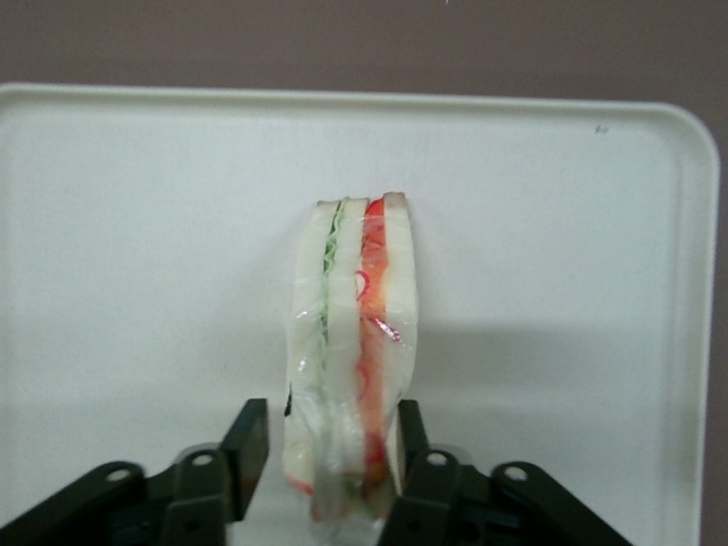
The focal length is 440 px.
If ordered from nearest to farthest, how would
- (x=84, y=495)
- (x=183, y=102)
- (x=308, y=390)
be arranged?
(x=84, y=495) → (x=308, y=390) → (x=183, y=102)

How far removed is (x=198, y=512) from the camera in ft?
0.29

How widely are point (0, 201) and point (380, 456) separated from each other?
0.23 m

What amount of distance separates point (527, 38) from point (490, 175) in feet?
0.24

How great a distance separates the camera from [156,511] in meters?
0.10

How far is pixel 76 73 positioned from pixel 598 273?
288mm

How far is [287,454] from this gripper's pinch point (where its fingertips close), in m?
0.02

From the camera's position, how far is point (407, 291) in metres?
0.17

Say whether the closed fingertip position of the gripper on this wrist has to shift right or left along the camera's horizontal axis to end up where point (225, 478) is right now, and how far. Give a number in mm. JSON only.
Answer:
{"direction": "left", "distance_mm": 24}

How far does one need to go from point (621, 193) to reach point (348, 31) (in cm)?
16.5

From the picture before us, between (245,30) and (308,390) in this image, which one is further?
(245,30)

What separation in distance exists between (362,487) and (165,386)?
0.13m

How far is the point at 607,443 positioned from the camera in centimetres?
23.5

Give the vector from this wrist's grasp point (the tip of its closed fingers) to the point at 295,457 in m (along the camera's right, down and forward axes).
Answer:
(-0.014, 0.013, -0.002)

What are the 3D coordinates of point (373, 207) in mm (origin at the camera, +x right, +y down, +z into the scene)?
(3, -33, 207)

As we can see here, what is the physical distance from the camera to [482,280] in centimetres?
23.0

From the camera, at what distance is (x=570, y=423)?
234mm

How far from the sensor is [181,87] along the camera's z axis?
0.735 ft

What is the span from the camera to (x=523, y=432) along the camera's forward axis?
23.3cm

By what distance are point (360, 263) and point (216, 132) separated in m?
0.11

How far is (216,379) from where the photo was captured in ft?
0.75

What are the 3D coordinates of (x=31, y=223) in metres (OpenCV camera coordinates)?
(-0.171, -0.028, 0.223)

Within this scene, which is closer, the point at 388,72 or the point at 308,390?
the point at 308,390

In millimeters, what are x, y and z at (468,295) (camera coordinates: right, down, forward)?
(53, 8, 230)

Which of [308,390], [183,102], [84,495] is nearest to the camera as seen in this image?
[84,495]

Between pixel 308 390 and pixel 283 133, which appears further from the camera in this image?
pixel 283 133

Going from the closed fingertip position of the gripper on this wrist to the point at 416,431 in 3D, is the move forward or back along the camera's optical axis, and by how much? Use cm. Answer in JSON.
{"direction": "back", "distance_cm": 3.1}
